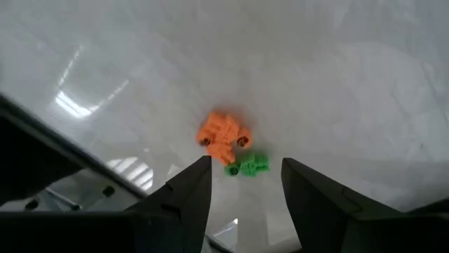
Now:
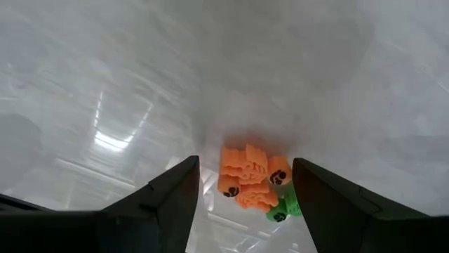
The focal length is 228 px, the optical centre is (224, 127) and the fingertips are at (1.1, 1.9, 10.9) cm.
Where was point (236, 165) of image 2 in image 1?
[217, 125]
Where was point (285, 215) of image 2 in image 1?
[238, 170]
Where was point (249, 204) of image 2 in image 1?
[214, 155]
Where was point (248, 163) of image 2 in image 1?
[225, 126]
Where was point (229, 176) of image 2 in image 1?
[209, 131]
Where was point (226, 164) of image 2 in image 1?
[211, 123]
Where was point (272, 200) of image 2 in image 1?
[231, 157]
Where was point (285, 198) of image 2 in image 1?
[241, 158]
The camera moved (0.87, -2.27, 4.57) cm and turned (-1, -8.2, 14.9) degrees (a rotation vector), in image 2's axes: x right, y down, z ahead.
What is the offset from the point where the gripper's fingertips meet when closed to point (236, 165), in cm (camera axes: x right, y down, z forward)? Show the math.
Match in image 1: (217, 125)
Lens distortion: small
Corrected for the turn = (217, 125) rotated by (1, 8.2, -14.9) degrees = (249, 119)
Disparity in y = 119 − 165 = -46 px
Pixels from centre = 119 − 127 = -8 px
Depth = (focal length × move down − pixels from centre × move ahead) / disparity = (228 × (-2.27) − (-8) × 4.57) / (-46) = (-517.56 − (-36.56)) / (-46) = -481 / (-46) = 10.5 cm
Right of the camera = (x − centre x) × depth / focal length = (236 − 224) × 10.5 / 228 = 0.6 cm
Down from the camera = (y − centre y) × depth / focal length = (165 − 127) × 10.5 / 228 = 1.8 cm
Offset = (right, down, depth) − fingertips = (0.6, 1.8, 10.5) − (1.1, 1.9, 10.9) = (-0.5, -0.1, -0.4) cm
Is that point where the fingertips would close? yes
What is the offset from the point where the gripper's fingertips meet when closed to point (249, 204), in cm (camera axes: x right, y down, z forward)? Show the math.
Match in image 1: (214, 155)
Lens distortion: small
Corrected for the turn = (214, 155) rotated by (1, 8.2, -14.9) degrees = (253, 149)
Disparity in y = 149 − 204 = -55 px
Pixels from centre = 149 − 127 = 22 px
Depth = (focal length × move down − pixels from centre × move ahead) / disparity = (228 × (-2.27) − 22 × 4.57) / (-55) = (-517.56 − 100.54) / (-55) = -618.1 / (-55) = 11.2 cm
Right of the camera = (x − centre x) × depth / focal length = (249 − 224) × 11.2 / 228 = 1.2 cm
Down from the camera = (y − centre y) × depth / focal length = (204 − 127) × 11.2 / 228 = 3.8 cm
Offset = (right, down, depth) − fingertips = (1.2, 3.8, 11.2) − (1.1, 1.9, 10.9) = (0.1, 1.9, 0.3) cm
Is that point where the fingertips would close? no
